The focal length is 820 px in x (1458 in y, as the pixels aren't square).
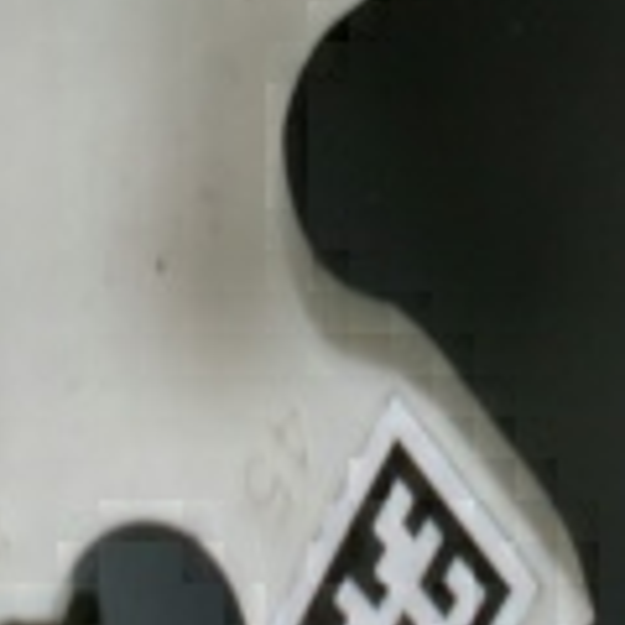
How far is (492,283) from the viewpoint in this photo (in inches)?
5.43

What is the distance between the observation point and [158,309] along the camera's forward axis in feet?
0.316

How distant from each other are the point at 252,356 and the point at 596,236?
6.8 centimetres

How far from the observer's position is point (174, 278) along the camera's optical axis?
96mm

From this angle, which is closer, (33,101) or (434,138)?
(33,101)

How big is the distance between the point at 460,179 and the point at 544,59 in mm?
17

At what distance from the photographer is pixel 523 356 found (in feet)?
0.462

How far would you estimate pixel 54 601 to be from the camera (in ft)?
0.346

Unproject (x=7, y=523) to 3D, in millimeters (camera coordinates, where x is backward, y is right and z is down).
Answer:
(-103, -36, 14)

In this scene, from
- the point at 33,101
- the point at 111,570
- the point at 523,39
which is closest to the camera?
the point at 33,101

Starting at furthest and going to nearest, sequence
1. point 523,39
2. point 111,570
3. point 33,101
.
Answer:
point 111,570 > point 523,39 > point 33,101

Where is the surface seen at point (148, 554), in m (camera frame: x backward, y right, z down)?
(-0.149, -0.028, 0.024)

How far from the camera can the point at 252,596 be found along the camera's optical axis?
0.105m

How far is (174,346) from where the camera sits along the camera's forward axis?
9.7cm

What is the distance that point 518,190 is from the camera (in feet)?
0.440

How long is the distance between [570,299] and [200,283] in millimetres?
71

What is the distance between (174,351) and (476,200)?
2.30 inches

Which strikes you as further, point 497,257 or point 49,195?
point 497,257

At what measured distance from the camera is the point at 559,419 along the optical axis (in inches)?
5.64

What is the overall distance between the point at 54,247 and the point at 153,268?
1.1 centimetres

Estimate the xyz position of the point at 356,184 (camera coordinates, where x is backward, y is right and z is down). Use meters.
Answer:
(-0.135, 0.007, -0.012)

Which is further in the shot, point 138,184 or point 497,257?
point 497,257
